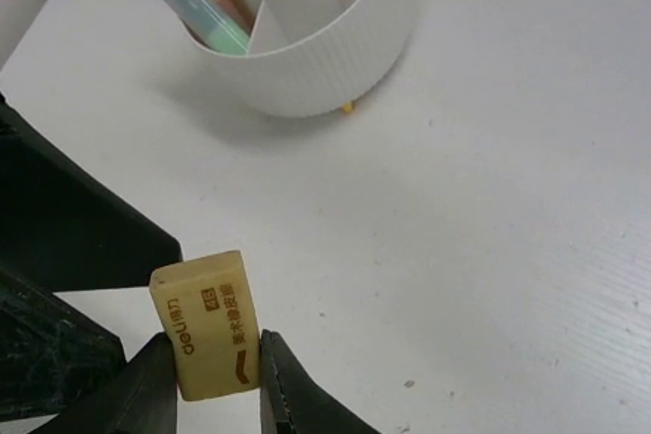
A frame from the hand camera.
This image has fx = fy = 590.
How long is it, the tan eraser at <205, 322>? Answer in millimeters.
34 millimeters

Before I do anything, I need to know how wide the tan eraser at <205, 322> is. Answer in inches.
0.8 inches

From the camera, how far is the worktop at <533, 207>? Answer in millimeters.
343 millimeters

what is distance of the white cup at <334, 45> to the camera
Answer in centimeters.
34.2 centimeters

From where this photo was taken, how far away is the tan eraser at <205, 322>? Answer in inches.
5.4 inches

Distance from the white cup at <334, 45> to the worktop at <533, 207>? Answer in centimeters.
15.2 centimeters

